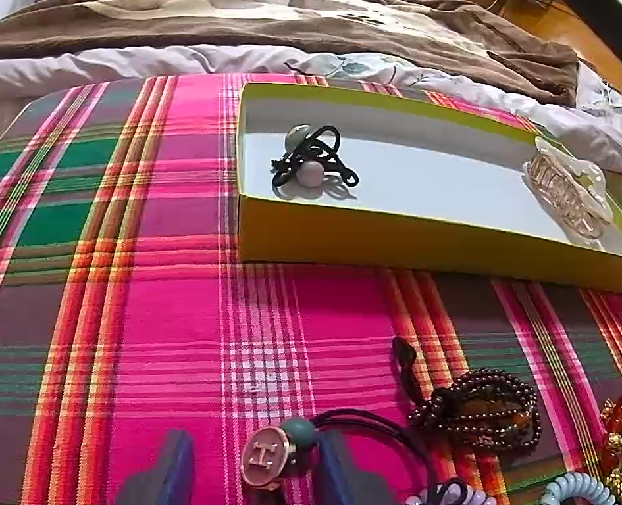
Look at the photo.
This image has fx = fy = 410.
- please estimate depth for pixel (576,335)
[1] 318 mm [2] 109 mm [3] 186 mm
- [3] 186 mm
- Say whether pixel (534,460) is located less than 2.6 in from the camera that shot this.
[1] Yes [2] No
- [2] No
